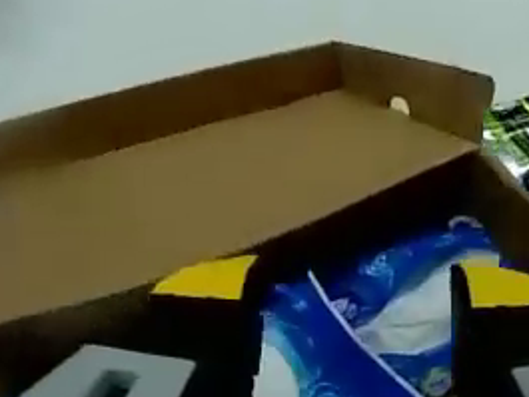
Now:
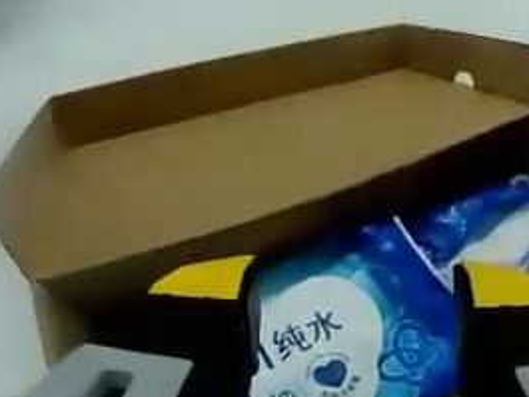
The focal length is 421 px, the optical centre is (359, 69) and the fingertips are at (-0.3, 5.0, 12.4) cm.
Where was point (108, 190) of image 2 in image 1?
[25, 234]
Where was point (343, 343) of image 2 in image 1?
out of view
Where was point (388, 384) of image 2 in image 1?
out of view
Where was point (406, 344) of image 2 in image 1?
out of view
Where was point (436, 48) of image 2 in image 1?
[370, 70]
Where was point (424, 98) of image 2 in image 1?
[358, 126]
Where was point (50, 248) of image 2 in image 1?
out of view
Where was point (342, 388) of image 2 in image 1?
out of view
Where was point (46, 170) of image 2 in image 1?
out of view
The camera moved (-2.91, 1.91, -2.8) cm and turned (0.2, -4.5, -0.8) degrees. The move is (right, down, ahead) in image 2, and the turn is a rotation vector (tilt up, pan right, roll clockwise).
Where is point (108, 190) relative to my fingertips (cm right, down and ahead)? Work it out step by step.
Match in image 1: (25, 234)
Lens distortion: too large to triangulate
Depth by eye ≈ 19.2 cm
Right of the camera ≈ -13.6 cm
Down from the camera ≈ 6.6 cm
Offset = (right, down, depth) - fingertips = (-13.6, 6.6, 19.2) - (-0.3, 5.0, 12.4) = (-13.3, 1.6, 6.8) cm
Is that point where the fingertips would close? no
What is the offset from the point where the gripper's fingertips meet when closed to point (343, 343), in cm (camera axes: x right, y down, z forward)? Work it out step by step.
Match in image 1: out of view, so can't triangulate
Depth by eye ≈ 16.9 cm
Right of the camera ≈ -0.8 cm
Down from the camera ≈ 13.0 cm
Offset = (right, down, depth) - fingertips = (-0.8, 13.0, 16.9) - (-0.3, 5.0, 12.4) = (-0.5, 8.0, 4.5) cm
Is that point where the fingertips would close? no
